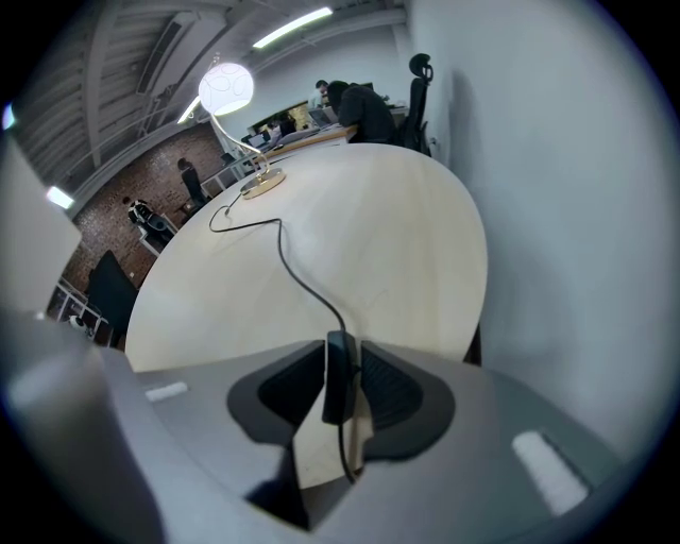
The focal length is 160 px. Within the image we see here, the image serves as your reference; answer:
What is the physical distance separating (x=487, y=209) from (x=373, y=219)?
0.762 metres

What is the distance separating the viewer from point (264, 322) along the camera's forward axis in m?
0.152

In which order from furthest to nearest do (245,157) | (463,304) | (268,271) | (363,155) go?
(245,157), (363,155), (268,271), (463,304)

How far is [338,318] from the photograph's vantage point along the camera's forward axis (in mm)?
133

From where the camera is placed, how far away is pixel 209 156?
11.116 feet

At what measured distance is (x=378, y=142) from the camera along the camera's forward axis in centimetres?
95.3

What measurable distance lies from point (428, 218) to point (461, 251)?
0.063 m

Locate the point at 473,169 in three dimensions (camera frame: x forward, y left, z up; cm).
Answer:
(66.0, -73.2, 54.5)

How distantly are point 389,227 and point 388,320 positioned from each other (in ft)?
0.379

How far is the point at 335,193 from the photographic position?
0.283m

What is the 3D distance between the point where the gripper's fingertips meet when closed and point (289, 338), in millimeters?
52

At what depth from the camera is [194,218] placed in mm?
544

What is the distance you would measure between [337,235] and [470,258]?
156 millimetres

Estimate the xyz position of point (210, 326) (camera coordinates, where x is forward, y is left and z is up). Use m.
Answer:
(0.165, 0.168, -0.076)

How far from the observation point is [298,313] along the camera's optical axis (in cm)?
15.0

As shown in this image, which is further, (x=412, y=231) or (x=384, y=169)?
(x=384, y=169)

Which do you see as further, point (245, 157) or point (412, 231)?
point (245, 157)

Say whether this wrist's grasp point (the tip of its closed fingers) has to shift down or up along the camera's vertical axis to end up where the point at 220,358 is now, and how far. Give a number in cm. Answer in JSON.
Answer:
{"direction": "down", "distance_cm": 4.7}

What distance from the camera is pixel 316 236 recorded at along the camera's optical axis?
0.217 metres

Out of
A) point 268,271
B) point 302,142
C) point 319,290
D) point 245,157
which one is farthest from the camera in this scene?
point 245,157

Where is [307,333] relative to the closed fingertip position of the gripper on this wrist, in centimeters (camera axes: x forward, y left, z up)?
(2.8, 2.3, -0.6)

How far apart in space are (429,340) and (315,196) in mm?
299

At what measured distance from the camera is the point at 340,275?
0.542 feet

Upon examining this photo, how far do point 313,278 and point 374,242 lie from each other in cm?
8.0

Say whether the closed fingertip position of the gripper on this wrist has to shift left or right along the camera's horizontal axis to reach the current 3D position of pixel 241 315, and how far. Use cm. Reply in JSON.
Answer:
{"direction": "left", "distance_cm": 10.9}

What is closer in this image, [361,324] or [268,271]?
[361,324]

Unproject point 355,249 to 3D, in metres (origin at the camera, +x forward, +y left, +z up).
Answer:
(0.183, -0.016, 0.021)
